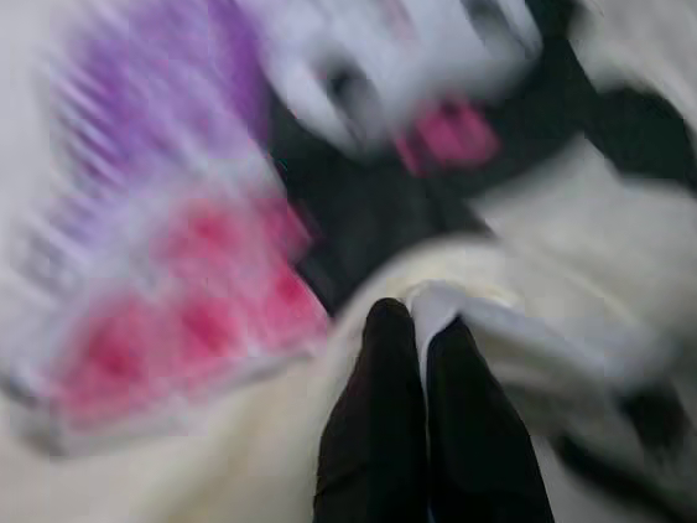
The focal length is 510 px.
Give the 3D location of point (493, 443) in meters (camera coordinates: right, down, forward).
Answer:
(0.018, 0.023, 0.064)

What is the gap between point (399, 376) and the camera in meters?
0.074

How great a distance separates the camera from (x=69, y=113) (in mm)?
175

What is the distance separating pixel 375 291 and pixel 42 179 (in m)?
0.121

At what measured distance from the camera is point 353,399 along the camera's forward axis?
71 millimetres

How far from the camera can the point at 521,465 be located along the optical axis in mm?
62

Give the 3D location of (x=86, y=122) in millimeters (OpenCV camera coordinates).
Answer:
(-89, -47, 174)

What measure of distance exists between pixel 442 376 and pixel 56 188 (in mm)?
143

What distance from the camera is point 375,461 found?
62mm

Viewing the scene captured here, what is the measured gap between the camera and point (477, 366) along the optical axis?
0.246ft

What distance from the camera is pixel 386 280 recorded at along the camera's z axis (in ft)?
0.346

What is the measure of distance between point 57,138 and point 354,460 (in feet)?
0.521

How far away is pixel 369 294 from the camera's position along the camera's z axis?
4.13 inches

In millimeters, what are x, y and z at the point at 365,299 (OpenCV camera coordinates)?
(4, 8, 105)

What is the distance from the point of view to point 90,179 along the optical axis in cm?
16.4
